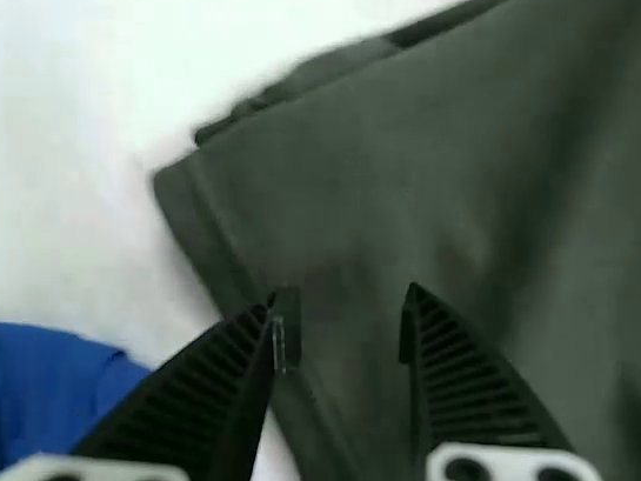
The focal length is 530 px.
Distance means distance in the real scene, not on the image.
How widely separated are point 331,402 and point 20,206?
140 mm

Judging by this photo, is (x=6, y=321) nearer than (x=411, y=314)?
No

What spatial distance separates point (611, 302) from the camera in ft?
0.53

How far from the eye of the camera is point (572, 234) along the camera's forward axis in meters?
0.16

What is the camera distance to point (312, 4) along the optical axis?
0.18 meters

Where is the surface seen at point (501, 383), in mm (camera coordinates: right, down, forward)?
(33, 26, 96)

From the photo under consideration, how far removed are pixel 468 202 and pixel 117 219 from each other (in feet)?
0.41

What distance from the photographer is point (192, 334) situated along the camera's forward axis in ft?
0.64

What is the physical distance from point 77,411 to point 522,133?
171mm

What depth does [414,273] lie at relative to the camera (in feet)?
0.55

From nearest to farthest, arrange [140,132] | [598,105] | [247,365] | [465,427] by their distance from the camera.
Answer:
[465,427] → [247,365] → [598,105] → [140,132]

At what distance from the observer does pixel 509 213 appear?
165 mm

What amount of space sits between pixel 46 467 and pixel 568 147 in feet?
0.50

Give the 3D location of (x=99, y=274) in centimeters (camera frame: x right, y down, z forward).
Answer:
(-8.3, 1.3, 20.1)

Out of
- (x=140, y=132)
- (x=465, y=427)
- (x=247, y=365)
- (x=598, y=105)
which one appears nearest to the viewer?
(x=465, y=427)

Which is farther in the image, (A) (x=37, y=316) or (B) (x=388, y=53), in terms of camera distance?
(A) (x=37, y=316)

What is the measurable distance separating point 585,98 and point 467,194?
1.74 inches

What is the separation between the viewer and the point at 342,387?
0.578 feet

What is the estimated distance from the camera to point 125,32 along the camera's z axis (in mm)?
193

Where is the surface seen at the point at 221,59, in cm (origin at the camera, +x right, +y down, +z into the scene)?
(-3.5, -6.4, 18.6)

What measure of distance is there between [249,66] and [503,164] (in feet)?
0.30

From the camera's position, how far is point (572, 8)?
15.9cm

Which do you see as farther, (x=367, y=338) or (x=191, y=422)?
(x=367, y=338)
